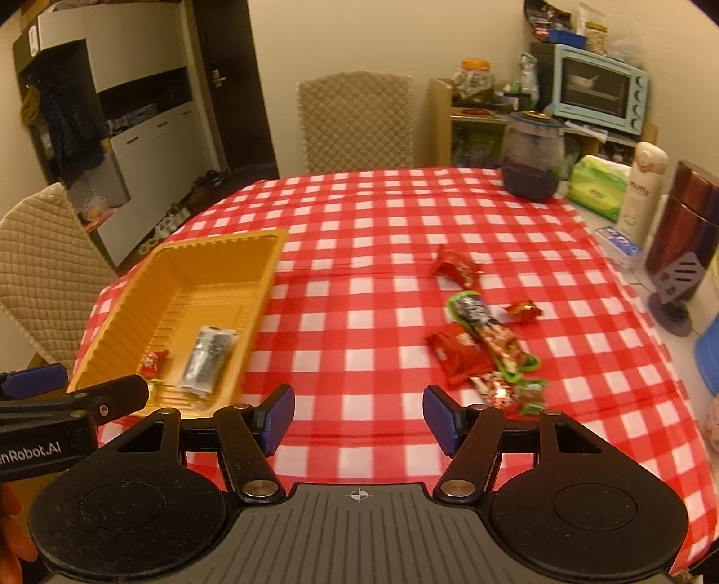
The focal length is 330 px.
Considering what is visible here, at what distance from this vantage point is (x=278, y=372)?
1.090ft

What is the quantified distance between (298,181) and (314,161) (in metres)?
0.590

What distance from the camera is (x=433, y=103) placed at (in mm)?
1133

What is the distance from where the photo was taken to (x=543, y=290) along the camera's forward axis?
0.379 m

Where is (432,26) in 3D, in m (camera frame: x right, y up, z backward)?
(0.297, 1.150, -0.968)

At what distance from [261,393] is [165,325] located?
0.639 feet

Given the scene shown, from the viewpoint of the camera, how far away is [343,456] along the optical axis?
26.1 cm

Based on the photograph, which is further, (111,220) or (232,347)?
(111,220)

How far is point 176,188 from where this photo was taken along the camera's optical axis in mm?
2373

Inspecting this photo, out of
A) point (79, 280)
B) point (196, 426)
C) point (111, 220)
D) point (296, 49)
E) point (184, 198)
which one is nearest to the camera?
point (196, 426)

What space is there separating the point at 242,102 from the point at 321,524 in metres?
3.422

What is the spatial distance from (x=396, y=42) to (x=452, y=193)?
0.992m

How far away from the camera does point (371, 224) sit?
0.524 metres

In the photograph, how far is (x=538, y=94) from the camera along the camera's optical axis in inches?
38.10

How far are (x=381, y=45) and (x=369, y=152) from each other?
1.643 feet

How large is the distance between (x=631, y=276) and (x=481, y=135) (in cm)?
113.9

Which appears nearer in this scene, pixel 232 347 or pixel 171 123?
pixel 232 347

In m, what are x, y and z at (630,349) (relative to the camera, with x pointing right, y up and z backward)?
(0.318, -0.046, -0.296)

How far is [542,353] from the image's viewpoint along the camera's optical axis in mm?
315

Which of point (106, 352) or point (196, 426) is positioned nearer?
point (196, 426)

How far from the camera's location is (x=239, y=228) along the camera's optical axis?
0.565 m

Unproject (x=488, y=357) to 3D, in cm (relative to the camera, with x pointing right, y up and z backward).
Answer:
(12.8, -4.7, -31.5)

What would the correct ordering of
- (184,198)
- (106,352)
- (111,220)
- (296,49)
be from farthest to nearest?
(184,198) > (111,220) > (296,49) > (106,352)
